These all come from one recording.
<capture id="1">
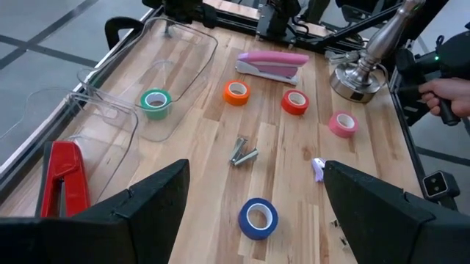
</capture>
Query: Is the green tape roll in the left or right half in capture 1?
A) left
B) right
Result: A)
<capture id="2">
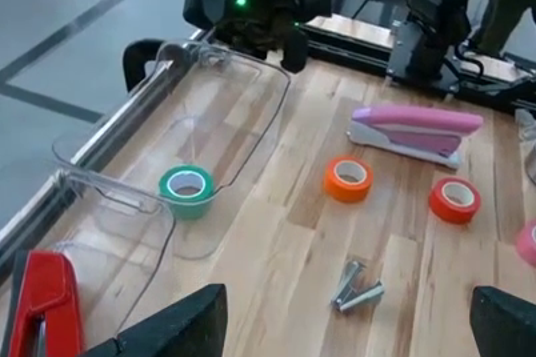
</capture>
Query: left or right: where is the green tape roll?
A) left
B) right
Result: A)
